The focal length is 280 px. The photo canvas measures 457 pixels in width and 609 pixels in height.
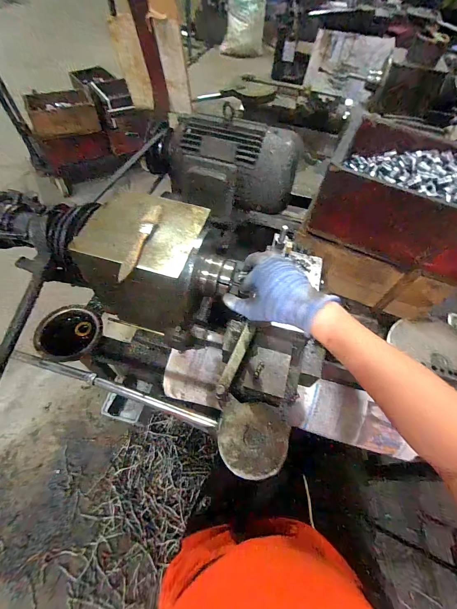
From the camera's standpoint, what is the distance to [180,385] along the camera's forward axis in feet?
2.010

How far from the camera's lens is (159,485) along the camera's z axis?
1023 millimetres

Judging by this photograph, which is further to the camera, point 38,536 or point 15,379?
point 15,379

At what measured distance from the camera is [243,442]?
394 millimetres

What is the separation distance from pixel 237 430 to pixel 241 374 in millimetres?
87

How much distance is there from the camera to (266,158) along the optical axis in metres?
0.621

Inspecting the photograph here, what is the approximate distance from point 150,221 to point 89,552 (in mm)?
1187

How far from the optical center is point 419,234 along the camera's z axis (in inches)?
21.92

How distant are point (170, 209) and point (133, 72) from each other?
590 millimetres

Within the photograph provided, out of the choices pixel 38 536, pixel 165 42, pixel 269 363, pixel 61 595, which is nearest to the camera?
pixel 269 363

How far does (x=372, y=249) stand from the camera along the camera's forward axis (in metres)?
0.625

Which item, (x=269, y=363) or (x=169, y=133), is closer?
(x=269, y=363)

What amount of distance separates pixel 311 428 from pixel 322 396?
0.226ft

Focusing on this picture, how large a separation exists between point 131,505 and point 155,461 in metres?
0.175

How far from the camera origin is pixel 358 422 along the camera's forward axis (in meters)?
0.564

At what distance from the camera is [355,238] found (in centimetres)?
63.0

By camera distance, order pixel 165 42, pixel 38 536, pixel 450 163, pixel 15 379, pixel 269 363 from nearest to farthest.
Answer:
pixel 269 363, pixel 450 163, pixel 165 42, pixel 38 536, pixel 15 379

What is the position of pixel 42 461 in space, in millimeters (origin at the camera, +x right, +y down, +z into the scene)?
(-745, 630, 1101)

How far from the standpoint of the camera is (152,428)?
115.0 cm

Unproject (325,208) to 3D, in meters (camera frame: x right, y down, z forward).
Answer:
(0.221, -0.218, 0.628)

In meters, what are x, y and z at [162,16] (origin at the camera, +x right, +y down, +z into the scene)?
(-0.150, -0.649, 0.620)

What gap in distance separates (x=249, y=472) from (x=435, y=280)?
530 mm

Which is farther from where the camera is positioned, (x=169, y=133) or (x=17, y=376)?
(x=17, y=376)
